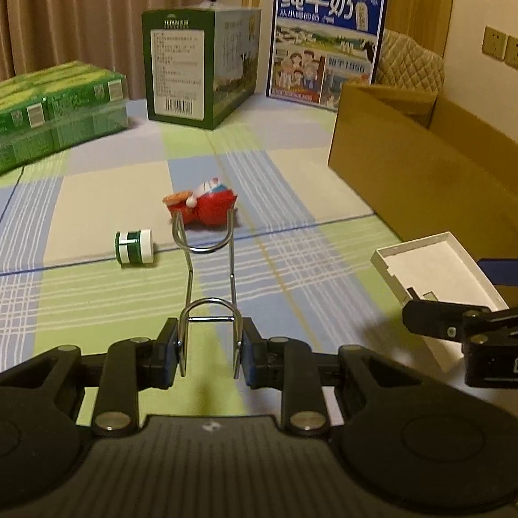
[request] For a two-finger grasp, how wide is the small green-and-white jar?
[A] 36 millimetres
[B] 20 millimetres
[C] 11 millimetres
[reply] A
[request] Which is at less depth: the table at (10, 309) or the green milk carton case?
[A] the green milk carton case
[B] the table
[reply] B
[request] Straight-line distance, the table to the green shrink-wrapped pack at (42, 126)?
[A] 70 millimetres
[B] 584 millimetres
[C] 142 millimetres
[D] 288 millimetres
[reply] D
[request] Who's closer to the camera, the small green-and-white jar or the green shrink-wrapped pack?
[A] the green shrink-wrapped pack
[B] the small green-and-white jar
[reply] B
